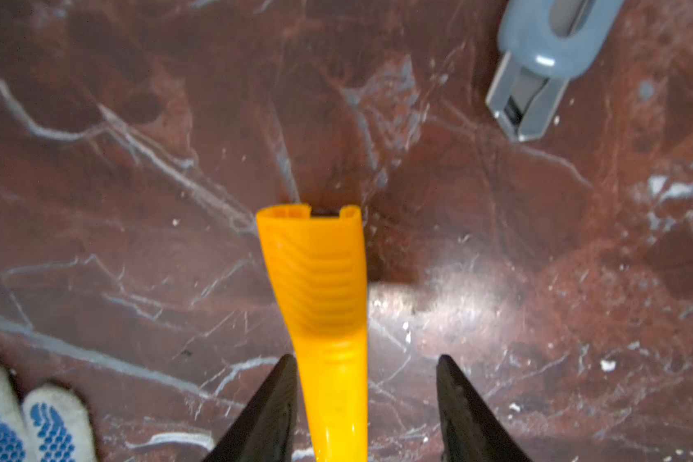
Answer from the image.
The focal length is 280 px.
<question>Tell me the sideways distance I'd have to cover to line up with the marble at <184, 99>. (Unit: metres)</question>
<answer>0.062 metres left</answer>
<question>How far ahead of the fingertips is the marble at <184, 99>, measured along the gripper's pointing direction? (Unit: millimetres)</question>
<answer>around 36 millimetres</answer>
